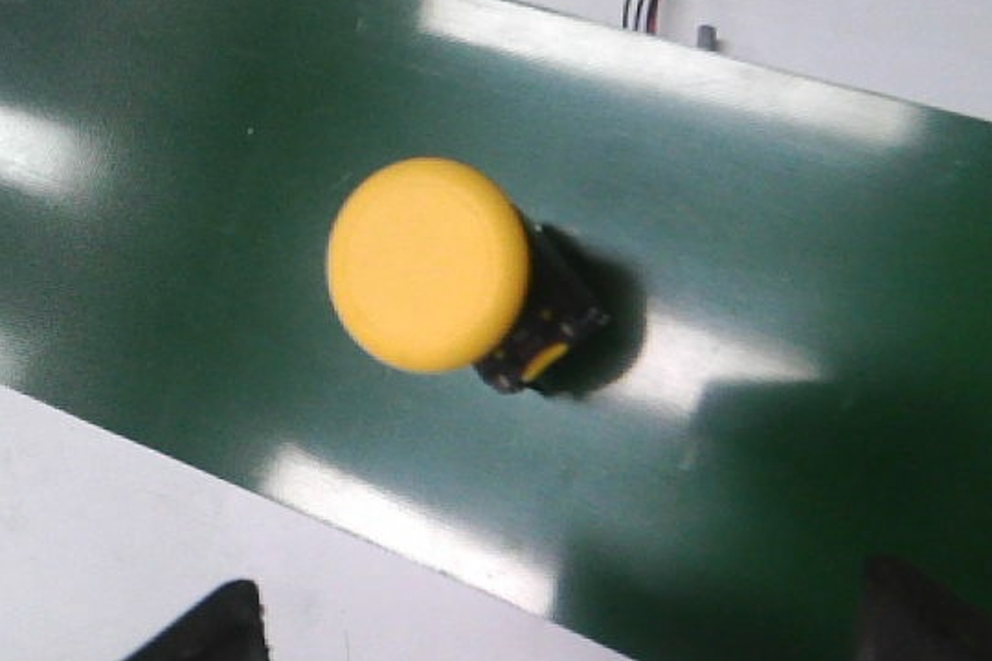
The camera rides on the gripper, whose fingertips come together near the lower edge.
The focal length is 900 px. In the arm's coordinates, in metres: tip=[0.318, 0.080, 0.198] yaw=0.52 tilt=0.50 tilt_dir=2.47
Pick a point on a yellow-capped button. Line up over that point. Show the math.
Yellow-capped button: at (430, 248)
Spot straight below the gripper: (660, 563)
Error right in the picture ≈ -0.031 m
Error up in the picture ≈ 0.063 m
Picture right, in the arm's axes = (cos(yaw), sin(yaw)) = (cos(0.52), sin(0.52)) = (0.868, 0.497)
Picture up, in the arm's axes = (-sin(yaw), cos(yaw)) = (-0.497, 0.868)
Move = error right · picture right + error up · picture up = -0.031 · (0.868, 0.497) + 0.063 · (-0.497, 0.868) = (-0.058, 0.039) m
New position = tip + move = (0.318, 0.080) + (-0.058, 0.039) = (0.260, 0.119) m
Distance to move = √((-0.058)² + 0.039²) = 0.070 m
Lined up before moving (within 0.02 m)? 0.070 ≥ 0.02, so no
